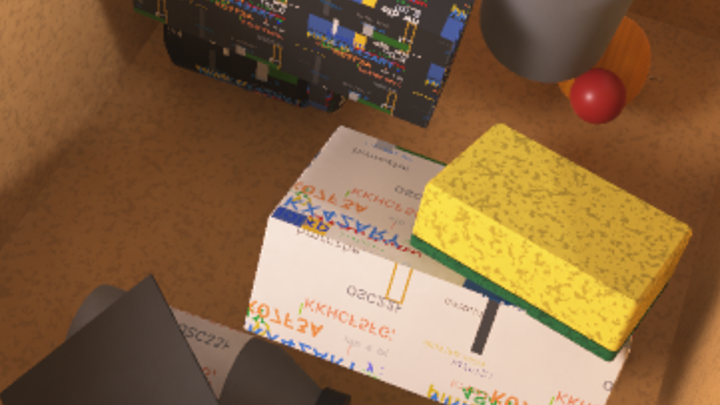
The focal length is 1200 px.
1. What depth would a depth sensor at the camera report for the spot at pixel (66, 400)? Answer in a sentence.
The z-distance from the camera to the spot at pixel (66, 400) is 58.3cm.
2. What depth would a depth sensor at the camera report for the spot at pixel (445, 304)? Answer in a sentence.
The range from the camera to the spot at pixel (445, 304) is 52.9cm.
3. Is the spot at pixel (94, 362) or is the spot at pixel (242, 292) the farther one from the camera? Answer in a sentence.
Depth comparison of the spot at pixel (94, 362) and the spot at pixel (242, 292): the farther is the spot at pixel (242, 292).
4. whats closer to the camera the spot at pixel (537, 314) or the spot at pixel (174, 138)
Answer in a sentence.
Between the spot at pixel (537, 314) and the spot at pixel (174, 138), the one more in the foreground is the spot at pixel (537, 314).
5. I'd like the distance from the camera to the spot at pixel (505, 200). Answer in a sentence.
Along the camera's viewing axis, the spot at pixel (505, 200) is 51.8cm out.
